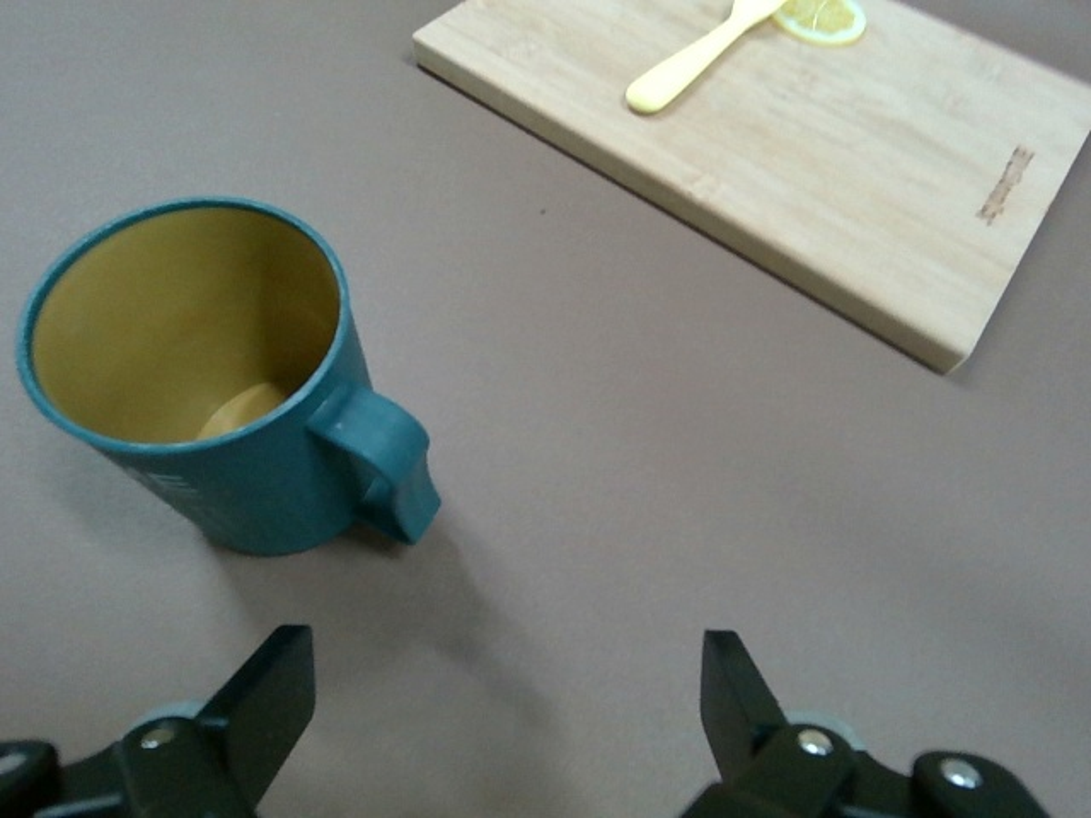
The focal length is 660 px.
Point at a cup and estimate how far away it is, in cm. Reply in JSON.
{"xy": [191, 345], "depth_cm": 22.2}
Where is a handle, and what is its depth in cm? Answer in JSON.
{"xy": [365, 425], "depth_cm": 17.5}
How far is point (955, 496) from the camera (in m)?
0.272
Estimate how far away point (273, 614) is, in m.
0.230
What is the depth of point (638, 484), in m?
0.264
